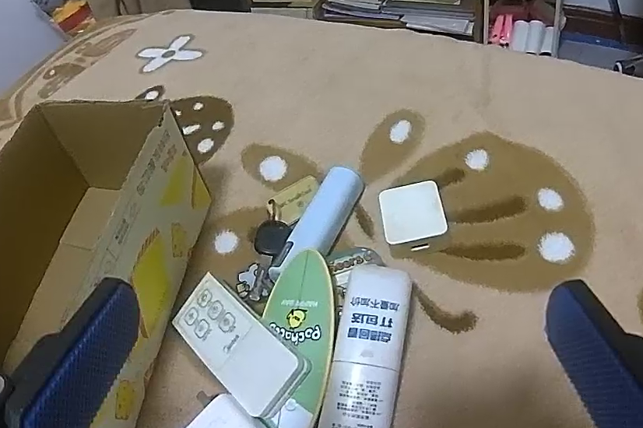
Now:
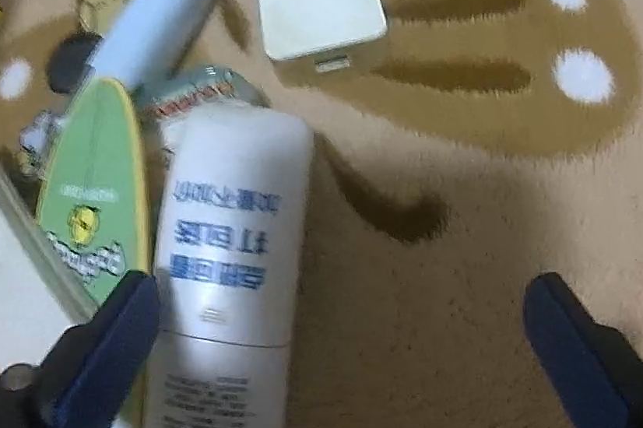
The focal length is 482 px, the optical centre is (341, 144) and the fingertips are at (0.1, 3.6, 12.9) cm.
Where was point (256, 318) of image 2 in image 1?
[386, 356]
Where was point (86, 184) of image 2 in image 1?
[298, 299]
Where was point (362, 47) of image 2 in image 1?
[436, 238]
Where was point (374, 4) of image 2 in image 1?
[441, 216]
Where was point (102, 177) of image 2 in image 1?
[308, 295]
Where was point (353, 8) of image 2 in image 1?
[431, 218]
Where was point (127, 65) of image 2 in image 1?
[314, 244]
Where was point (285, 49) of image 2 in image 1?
[396, 239]
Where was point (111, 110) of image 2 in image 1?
[315, 264]
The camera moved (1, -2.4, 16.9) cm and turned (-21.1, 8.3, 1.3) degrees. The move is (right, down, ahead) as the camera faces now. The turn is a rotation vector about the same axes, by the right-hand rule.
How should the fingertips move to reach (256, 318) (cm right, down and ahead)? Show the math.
Match in image 1: (386, 356)
Lens distortion: too large to triangulate
Depth by eye ≈ 11.7 cm
Right of the camera ≈ -2.2 cm
Down from the camera ≈ 4.5 cm
From the fingertips = (right, down, depth) − fingertips = (-2.2, 4.5, 11.7) − (0.1, 3.6, 12.9) = (-2.3, 0.9, -1.2) cm
Is that point where the fingertips would close? maybe
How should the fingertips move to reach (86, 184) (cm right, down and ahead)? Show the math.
Match in image 1: (298, 299)
Lens distortion: too large to triangulate
Depth by eye ≈ 13.7 cm
Right of the camera ≈ -8.1 cm
Down from the camera ≈ 1.3 cm
From the fingertips = (right, down, depth) − fingertips = (-8.1, 1.3, 13.7) − (0.1, 3.6, 12.9) = (-8.2, -2.3, 0.8) cm
Is that point where the fingertips would close? no
